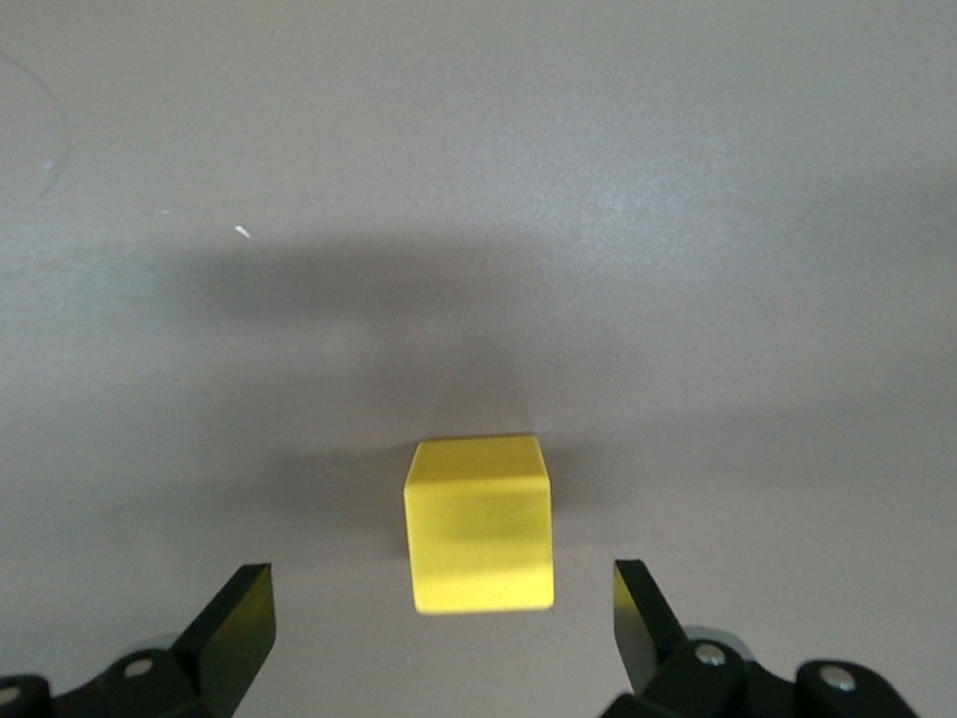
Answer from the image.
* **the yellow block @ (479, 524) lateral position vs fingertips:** Right 0.010 metres.
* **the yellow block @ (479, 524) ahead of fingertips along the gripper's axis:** 0.035 metres.
